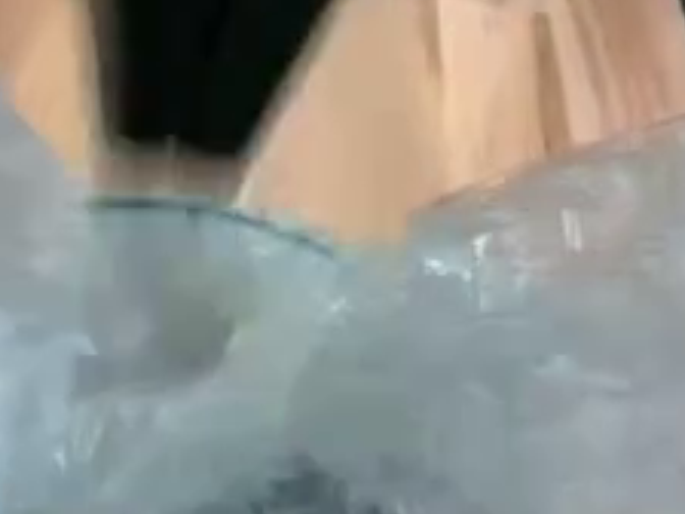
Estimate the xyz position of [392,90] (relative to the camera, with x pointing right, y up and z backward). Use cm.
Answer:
(1.5, 5.6, -34.9)

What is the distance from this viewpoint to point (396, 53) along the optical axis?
0.364 metres

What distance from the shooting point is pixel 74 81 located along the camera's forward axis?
305 millimetres

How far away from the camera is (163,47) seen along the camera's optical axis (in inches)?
3.43

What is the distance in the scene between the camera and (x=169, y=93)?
89mm

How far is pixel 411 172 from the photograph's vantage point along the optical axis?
0.323m

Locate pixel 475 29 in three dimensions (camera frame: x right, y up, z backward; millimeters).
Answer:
(47, 84, -390)

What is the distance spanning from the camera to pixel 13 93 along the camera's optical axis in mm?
292

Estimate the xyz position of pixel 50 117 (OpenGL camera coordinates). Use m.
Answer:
(-0.088, 0.042, -0.290)

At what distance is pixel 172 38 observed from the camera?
0.087 metres

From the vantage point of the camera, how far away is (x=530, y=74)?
380 mm

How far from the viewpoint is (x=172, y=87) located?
8.9 cm
